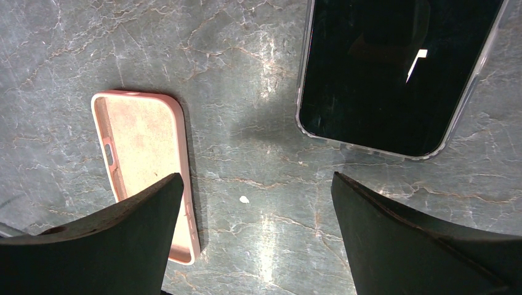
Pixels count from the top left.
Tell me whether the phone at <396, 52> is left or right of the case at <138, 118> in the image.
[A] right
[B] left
A
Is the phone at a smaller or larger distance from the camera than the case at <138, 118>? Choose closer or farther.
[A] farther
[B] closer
B
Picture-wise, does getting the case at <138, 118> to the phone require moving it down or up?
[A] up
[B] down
A
